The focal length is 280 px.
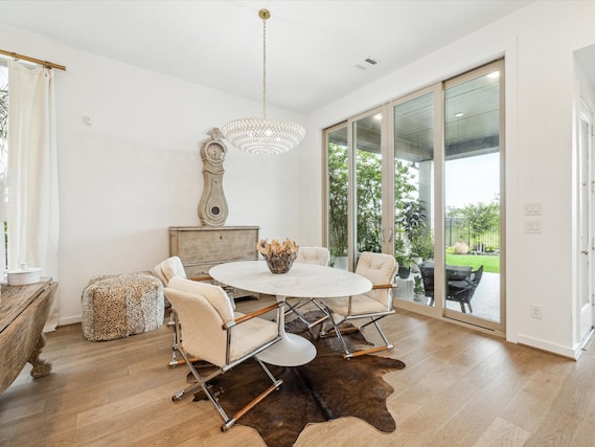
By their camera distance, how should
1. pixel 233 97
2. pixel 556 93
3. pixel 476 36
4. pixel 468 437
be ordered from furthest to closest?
pixel 233 97
pixel 476 36
pixel 556 93
pixel 468 437

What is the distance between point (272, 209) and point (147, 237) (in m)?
2.01

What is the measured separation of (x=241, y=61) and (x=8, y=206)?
2956 millimetres

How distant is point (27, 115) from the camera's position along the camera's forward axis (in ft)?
9.78

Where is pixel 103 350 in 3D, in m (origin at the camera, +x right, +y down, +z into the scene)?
(-1.79, 1.17, 2.60)

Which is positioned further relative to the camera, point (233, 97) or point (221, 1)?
point (233, 97)

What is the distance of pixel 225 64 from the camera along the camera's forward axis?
3593 mm

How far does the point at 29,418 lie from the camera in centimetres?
170

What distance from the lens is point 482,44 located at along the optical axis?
2.87m

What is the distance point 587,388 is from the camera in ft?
6.35

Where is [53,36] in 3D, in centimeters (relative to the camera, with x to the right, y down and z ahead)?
(-264, -203, 307)

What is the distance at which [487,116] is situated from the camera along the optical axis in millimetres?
3025

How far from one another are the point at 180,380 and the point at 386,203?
316 cm

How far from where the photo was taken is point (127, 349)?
8.61 feet

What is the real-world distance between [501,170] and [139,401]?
12.3ft

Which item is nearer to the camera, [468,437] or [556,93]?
[468,437]

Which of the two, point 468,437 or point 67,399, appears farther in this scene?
point 67,399

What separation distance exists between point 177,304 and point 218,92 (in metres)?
3.68

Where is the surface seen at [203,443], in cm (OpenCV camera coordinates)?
(-50, 118, 151)

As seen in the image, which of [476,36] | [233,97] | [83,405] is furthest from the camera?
[233,97]

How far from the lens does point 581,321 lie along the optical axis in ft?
8.53

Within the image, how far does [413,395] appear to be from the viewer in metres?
1.90

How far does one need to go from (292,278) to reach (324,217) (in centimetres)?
287
